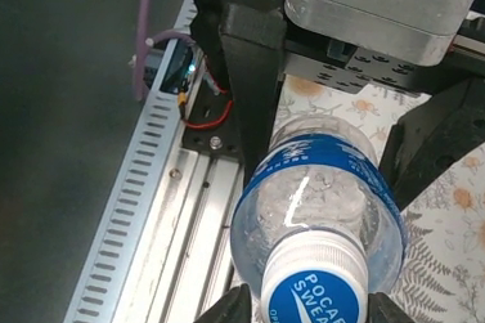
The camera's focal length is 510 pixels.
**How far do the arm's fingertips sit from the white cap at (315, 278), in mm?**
18 mm

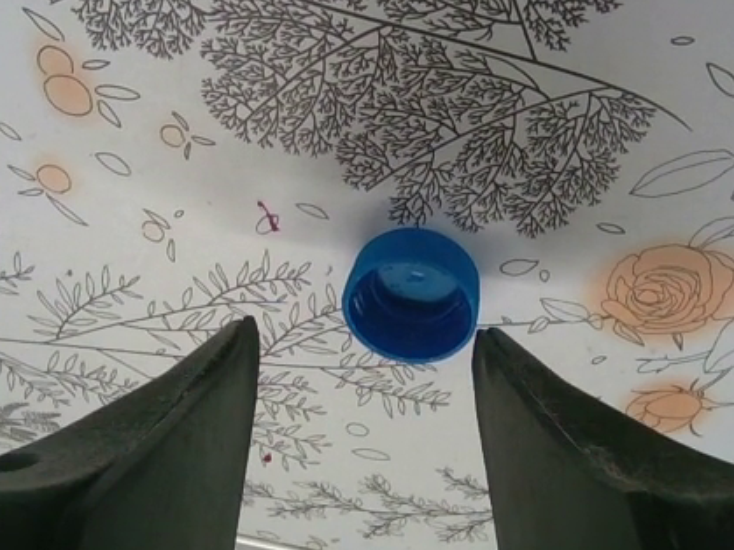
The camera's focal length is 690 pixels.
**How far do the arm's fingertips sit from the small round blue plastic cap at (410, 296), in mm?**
22 mm

